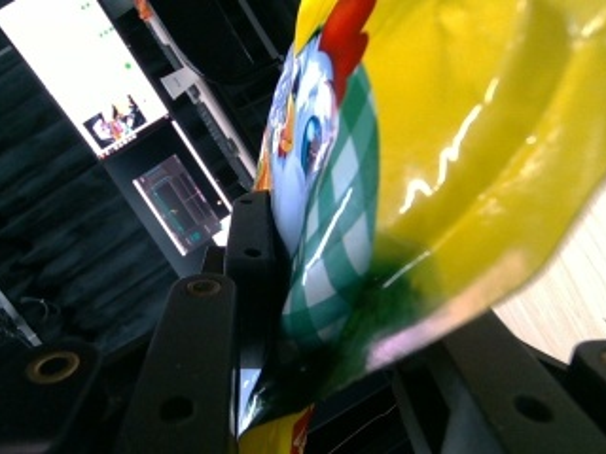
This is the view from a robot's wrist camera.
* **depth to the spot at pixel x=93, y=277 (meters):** 2.221
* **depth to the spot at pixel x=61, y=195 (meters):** 2.125
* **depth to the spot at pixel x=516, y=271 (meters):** 0.053
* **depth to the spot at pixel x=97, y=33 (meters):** 1.581
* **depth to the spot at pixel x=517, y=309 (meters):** 0.557
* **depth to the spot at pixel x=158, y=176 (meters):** 1.748
